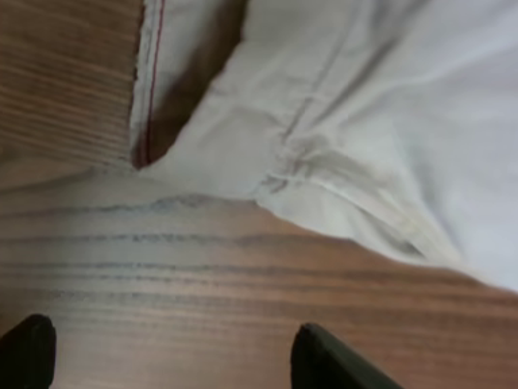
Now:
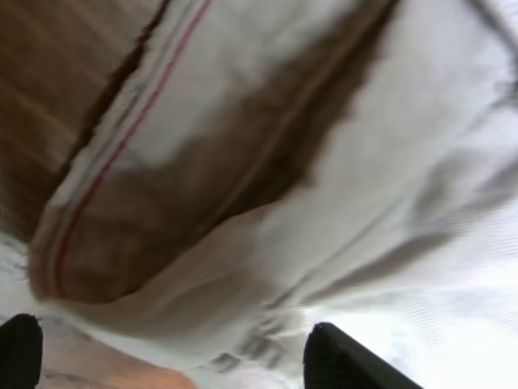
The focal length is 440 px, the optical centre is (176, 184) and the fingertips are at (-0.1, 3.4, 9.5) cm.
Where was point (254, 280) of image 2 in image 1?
[251, 114]
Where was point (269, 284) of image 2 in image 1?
[270, 117]
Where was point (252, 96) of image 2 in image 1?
[220, 6]
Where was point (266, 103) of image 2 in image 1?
[226, 8]
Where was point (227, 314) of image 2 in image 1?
[248, 146]
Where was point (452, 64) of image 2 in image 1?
out of view
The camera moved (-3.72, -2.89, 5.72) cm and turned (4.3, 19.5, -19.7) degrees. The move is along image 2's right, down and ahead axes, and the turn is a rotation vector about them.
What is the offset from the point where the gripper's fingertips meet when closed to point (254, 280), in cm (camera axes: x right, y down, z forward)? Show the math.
Same point in image 1: (251, 114)
Lens distortion: small
Without the rotation = (251, 114) rotated by (-4.3, -19.5, 19.7) degrees = (116, 151)
Shift in x = 116 − 254 = -138 px
Pixels from centre = 116 − 176 = -60 px
Depth = (focal length × move right − pixels from centre × move ahead) ÷ shift = (440 × (-3.72) − (-60) × 5.72) ÷ (-138) = (-1636.8 − (-343.2)) ÷ (-138) = -1293.6 ÷ (-138) = 9.4 cm
Right of the camera = (x − centre x) × depth ÷ focal length = (254 − 176) × 9.4 ÷ 440 = 1.7 cm
Down from the camera = (y − centre y) × depth ÷ focal length = (280 − 184) × 9.4 ÷ 440 = 2.1 cm
Offset = (right, down, depth) − fingertips = (1.7, 2.1, 9.4) − (-0.1, 3.4, 9.5) = (1.8, -1.3, -0.1) cm
Between the fingers? maybe
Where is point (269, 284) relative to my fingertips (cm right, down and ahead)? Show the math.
Same point in image 1: (270, 117)
Lens distortion: small
Without the rotation = (270, 117) rotated by (-4.3, -19.5, 19.7) degrees = (132, 160)
Shift in x = 132 − 269 = -137 px
Pixels from centre = 132 − 176 = -44 px
Depth = (focal length × move right − pixels from centre × move ahead) ÷ shift = (440 × (-3.72) − (-44) × 5.72) ÷ (-137) = (-1636.8 − (-251.68)) ÷ (-137) = -1385.12 ÷ (-137) = 10.1 cm
Right of the camera = (x − centre x) × depth ÷ focal length = (269 − 176) × 10.1 ÷ 440 = 2.1 cm
Down from the camera = (y − centre y) × depth ÷ focal length = (284 − 184) × 10.1 ÷ 440 = 2.3 cm
Offset = (right, down, depth) − fingertips = (2.1, 2.3, 10.1) − (-0.1, 3.4, 9.5) = (2.2, -1.1, 0.6) cm
Between the fingers? maybe
